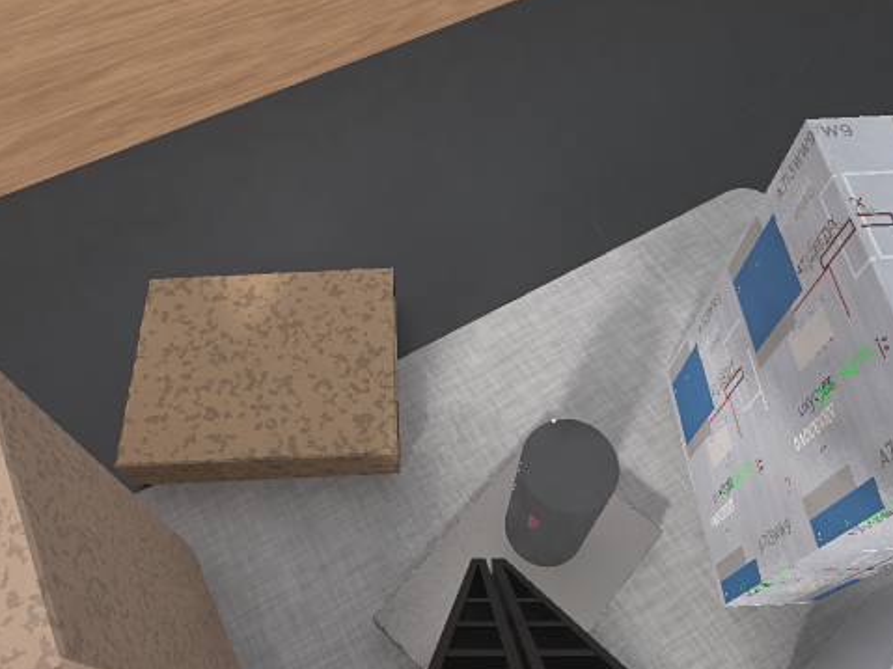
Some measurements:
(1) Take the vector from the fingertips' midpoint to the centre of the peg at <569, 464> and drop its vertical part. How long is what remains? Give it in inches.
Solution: 1.7
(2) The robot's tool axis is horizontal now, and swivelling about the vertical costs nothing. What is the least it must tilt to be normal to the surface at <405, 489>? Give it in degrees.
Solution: 90
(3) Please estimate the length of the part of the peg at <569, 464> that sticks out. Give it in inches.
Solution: 2.2
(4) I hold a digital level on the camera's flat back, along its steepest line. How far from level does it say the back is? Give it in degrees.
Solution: 29
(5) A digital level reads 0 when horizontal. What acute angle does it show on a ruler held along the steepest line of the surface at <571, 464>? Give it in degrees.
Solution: 0
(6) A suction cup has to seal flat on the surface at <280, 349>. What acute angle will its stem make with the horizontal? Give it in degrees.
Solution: 90
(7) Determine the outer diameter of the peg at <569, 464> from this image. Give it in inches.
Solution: 1.0
